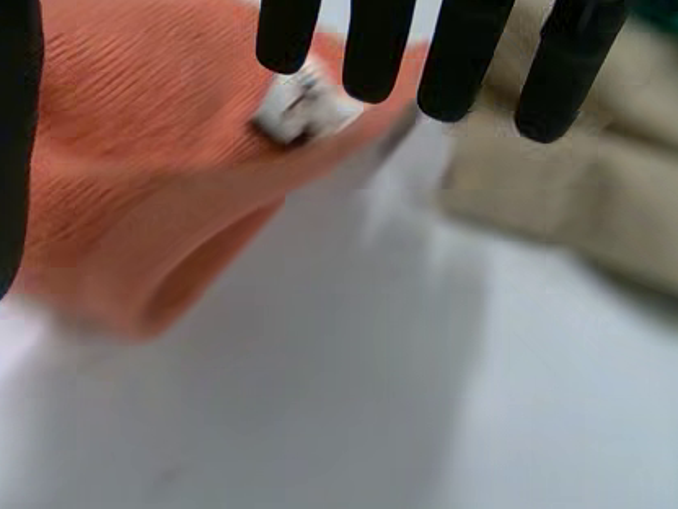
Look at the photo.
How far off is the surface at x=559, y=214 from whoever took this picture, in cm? About 22.8 cm
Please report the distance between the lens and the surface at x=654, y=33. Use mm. About 223 mm
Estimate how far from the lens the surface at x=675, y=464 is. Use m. About 0.194 m
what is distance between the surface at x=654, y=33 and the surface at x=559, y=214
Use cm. About 6.7 cm
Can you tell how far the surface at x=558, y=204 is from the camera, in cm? About 22.6 cm
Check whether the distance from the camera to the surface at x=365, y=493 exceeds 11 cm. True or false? True
